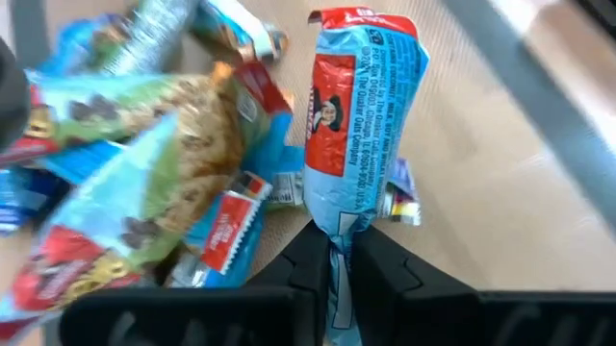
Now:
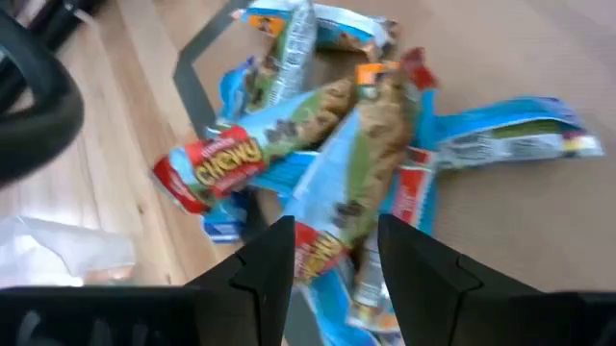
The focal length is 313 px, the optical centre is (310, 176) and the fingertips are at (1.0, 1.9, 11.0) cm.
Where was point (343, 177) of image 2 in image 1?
[142, 187]
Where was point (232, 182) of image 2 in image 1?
[5, 155]
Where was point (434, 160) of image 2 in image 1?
[265, 192]
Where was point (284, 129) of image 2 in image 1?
[100, 108]
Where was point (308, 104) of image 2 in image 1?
[147, 88]
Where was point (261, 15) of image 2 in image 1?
out of view
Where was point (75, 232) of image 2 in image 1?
out of view
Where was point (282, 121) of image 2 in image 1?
[101, 98]
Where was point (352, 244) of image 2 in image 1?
[144, 269]
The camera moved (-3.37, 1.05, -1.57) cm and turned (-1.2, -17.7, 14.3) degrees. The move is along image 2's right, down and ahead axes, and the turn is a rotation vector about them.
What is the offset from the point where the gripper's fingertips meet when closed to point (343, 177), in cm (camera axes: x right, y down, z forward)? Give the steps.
Match in image 1: (142, 187)
Lens distortion: small
Corrected for the turn = (142, 187) rotated by (1.2, 17.7, -14.3) degrees = (257, 205)
Shift in x = 257 - 343 = -86 px
Pixels from centre = 257 - 310 = -53 px
Depth = (focal length × move right - pixels from centre × move ahead) / shift = (313 × (-3.37) - (-53) × (-1.57)) / (-86) = (-1054.81 - 83.21) / (-86) = -1138.02 / (-86) = 13.2 cm
Right of the camera = (x - centre x) × depth / focal length = (343 - 310) × 13.2 / 313 = 1.4 cm
Down from the camera = (y - centre y) × depth / focal length = (177 - 176) × 13.2 / 313 = 0.0 cm
From the fingertips = (right, down, depth) - fingertips = (1.4, 0.0, 13.2) - (1.0, 1.9, 11.0) = (0.4, -1.9, 2.2) cm
Is that point where the fingertips would close? no
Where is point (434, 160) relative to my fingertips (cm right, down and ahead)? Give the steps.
Match in image 1: (265, 192)
Lens distortion: small
Corrected for the turn = (265, 192) rotated by (1.2, 17.7, -14.3) degrees = (366, 184)
Shift in x = 366 - 434 = -68 px
Pixels from centre = 366 - 310 = 56 px
Depth = (focal length × move right - pixels from centre × move ahead) / shift = (313 × (-3.37) - 56 × (-1.57)) / (-68) = (-1054.81 - (-87.92)) / (-68) = -966.89 / (-68) = 14.2 cm
Right of the camera = (x - centre x) × depth / focal length = (434 - 310) × 14.2 / 313 = 5.6 cm
Down from the camera = (y - centre y) × depth / focal length = (160 - 176) × 14.2 / 313 = -0.7 cm
From the fingertips = (right, down, depth) - fingertips = (5.6, -0.7, 14.2) - (1.0, 1.9, 11.0) = (4.6, -2.6, 3.2) cm
Is that point where the fingertips would close? no
